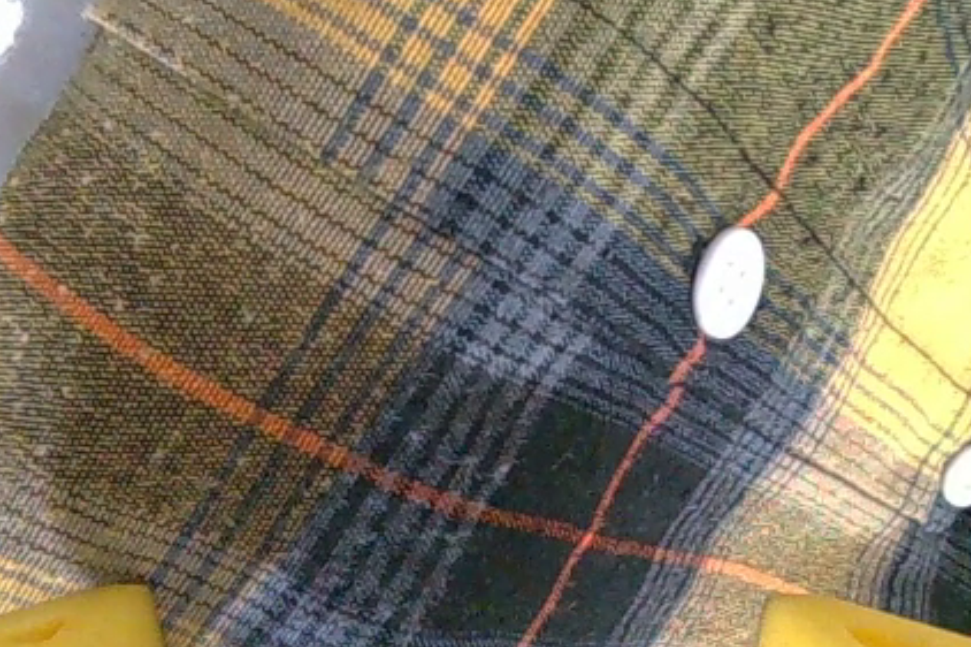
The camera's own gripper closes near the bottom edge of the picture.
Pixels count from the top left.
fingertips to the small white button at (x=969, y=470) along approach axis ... 0.064 meters
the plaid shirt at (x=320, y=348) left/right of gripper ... Left
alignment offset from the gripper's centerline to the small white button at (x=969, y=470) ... Right 0.092 meters, down 0.026 meters
